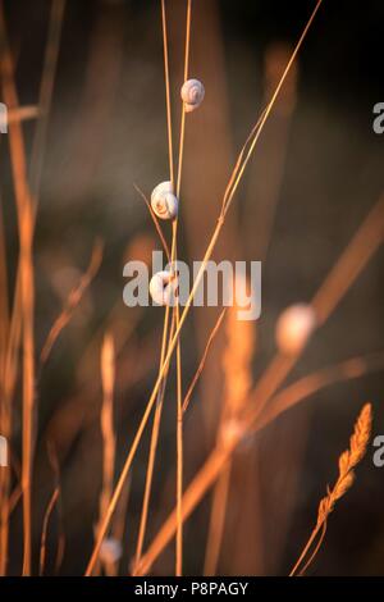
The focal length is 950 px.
Q1. Can u tell how long the white snail shell located at (295, 328) is
A1. 17 millimeters

Q2. How far away from the viewer does the white snail shell located at (295, 328) sit?
a. 290 millimeters b. 422 millimeters c. 615 millimeters d. 199 millimeters
A2. a

Q3. Jaw opening for the spiral snail shell located at (164, 201)?
A3. 13 millimeters

Q4. Can you estimate how wide the white snail shell located at (295, 328) actually is?
A4. 11 millimeters

